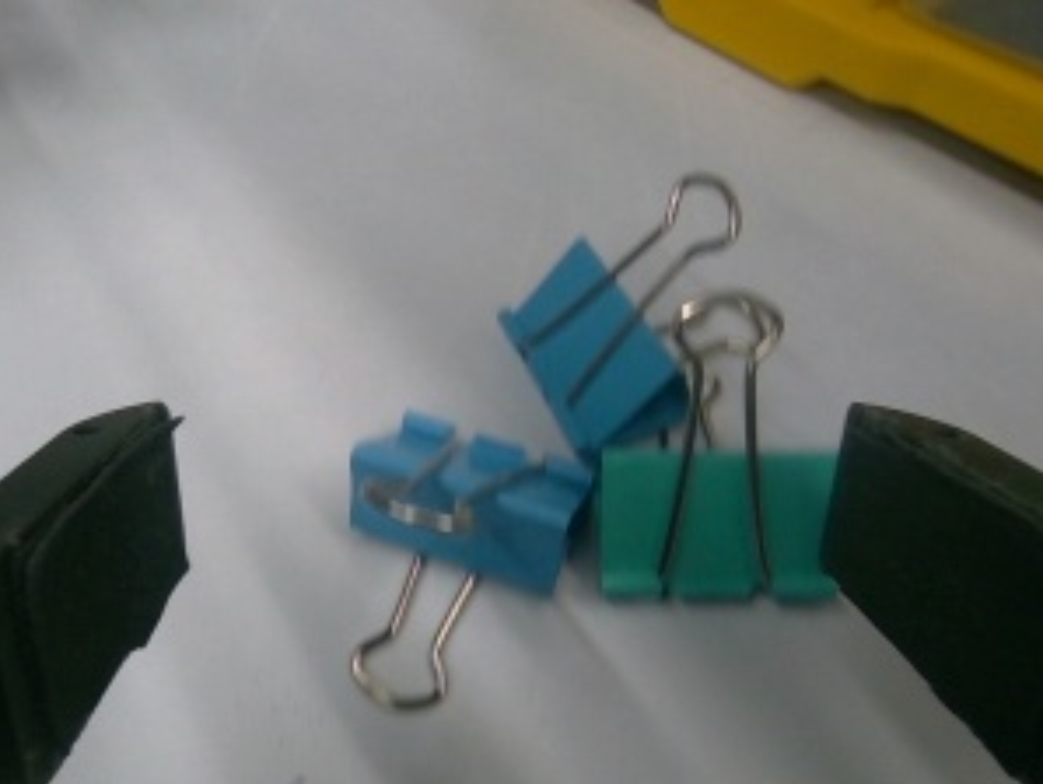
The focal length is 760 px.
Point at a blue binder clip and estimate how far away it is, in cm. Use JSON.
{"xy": [460, 498], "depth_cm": 13.9}
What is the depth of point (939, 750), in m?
0.12
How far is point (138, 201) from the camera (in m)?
0.22
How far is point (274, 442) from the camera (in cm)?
16.8
